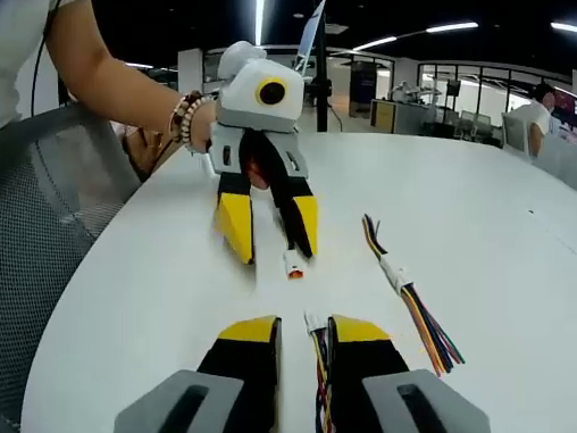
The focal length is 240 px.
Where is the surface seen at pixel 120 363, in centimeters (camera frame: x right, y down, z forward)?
(-9.9, 8.6, 9.5)

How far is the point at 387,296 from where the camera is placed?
145 mm

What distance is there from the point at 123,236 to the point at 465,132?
18.136ft

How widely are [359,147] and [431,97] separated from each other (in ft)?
17.632

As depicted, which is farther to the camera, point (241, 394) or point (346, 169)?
point (346, 169)

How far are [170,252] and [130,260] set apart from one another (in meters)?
0.041

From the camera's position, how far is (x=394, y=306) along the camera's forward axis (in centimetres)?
13.6

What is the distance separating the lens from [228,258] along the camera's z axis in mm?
184

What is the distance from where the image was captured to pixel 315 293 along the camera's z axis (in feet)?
0.496

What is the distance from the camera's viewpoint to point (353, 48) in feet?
15.749

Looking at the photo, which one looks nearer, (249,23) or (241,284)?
(241,284)

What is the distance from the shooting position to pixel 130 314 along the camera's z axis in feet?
0.420

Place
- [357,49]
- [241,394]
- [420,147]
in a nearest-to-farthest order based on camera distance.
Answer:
[241,394]
[420,147]
[357,49]

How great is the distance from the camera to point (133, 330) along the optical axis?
0.385 feet

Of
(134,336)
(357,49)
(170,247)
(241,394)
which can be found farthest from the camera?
(357,49)

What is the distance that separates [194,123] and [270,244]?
6.41 inches

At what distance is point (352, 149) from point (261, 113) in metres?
0.325

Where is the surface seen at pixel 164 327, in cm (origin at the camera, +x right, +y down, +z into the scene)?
(-7.8, 6.9, 12.3)

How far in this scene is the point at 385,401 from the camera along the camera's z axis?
0.042 m

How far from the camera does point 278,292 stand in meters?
0.153

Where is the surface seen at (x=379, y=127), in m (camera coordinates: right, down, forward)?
(1.887, -1.844, 4.487)

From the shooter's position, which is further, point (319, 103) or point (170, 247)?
point (319, 103)

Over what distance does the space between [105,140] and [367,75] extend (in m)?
6.213
